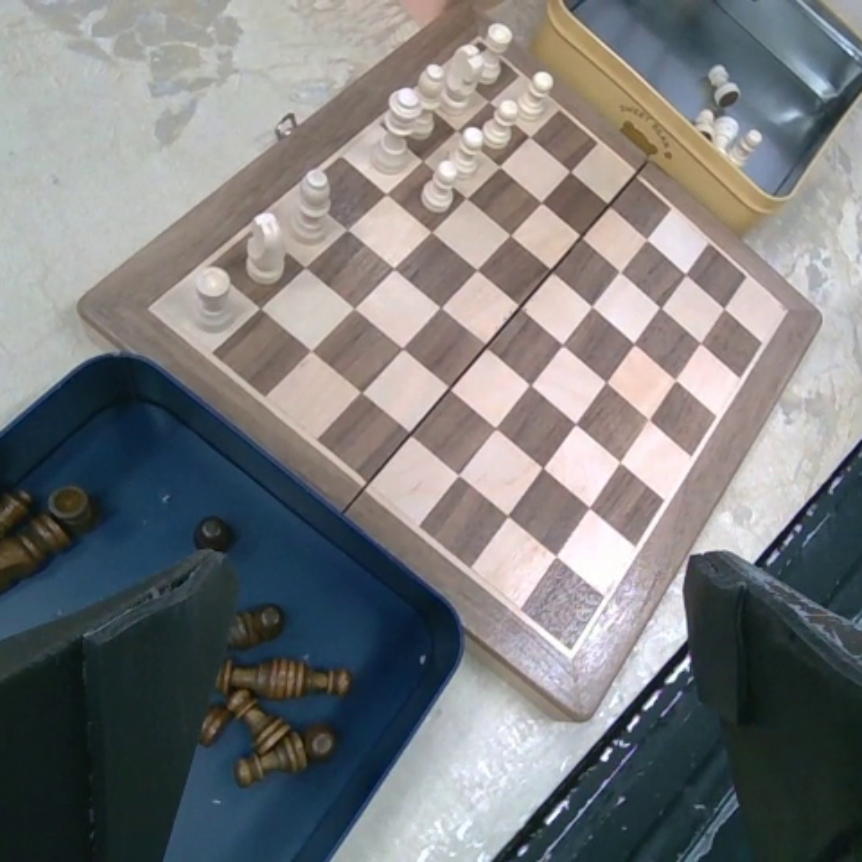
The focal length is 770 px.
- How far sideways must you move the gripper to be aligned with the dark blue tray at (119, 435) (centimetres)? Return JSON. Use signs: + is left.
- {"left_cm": 16.0}
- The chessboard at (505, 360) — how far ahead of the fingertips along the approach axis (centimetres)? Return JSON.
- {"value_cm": 20.6}
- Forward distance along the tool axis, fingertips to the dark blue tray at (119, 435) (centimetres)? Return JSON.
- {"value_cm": 14.2}
